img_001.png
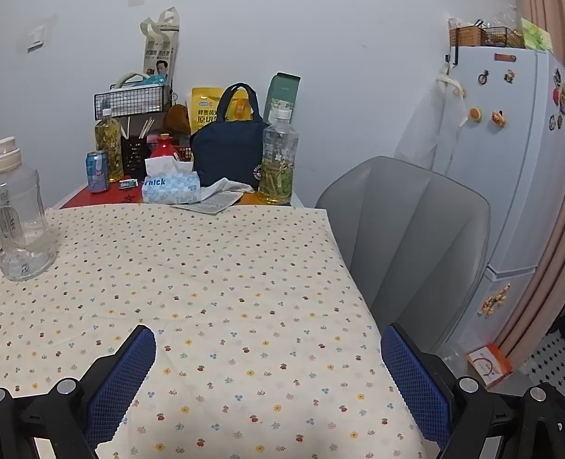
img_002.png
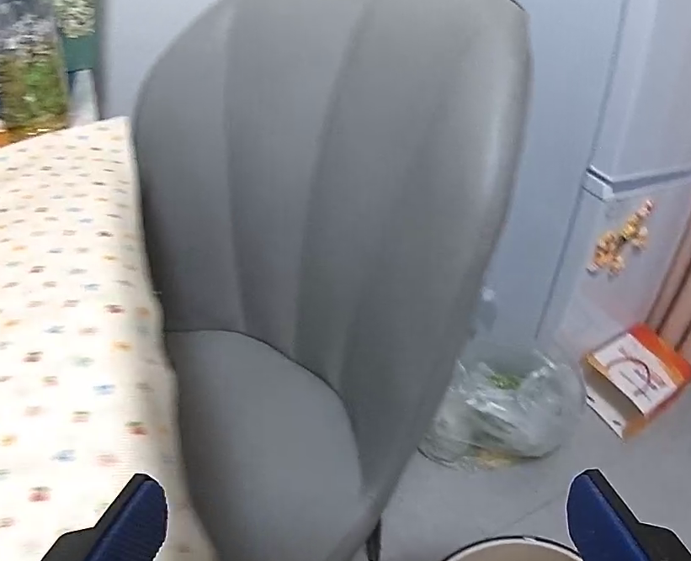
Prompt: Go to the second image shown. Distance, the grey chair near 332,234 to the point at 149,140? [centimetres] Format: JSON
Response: {"result_cm": 25.7}

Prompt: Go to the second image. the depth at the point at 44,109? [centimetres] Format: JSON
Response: {"result_cm": 49.5}

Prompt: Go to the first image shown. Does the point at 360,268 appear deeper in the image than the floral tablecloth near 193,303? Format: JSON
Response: {"result": true}

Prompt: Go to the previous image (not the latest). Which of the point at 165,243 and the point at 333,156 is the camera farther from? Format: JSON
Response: {"result": "point at 333,156"}

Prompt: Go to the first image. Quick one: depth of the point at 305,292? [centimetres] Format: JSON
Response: {"result_cm": 40.7}

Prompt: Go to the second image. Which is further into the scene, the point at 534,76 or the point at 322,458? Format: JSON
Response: {"result": "point at 534,76"}

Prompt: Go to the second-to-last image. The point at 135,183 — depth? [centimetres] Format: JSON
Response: {"result_cm": 74.4}

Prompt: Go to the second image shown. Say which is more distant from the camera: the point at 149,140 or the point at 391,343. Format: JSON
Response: {"result": "point at 149,140"}

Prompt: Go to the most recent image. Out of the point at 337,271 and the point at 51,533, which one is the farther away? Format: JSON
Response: {"result": "point at 337,271"}

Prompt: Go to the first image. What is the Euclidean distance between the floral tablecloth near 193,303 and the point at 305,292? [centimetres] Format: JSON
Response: {"result_cm": 16.1}

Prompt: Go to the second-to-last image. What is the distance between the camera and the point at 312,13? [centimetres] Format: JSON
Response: {"result_cm": 85.5}

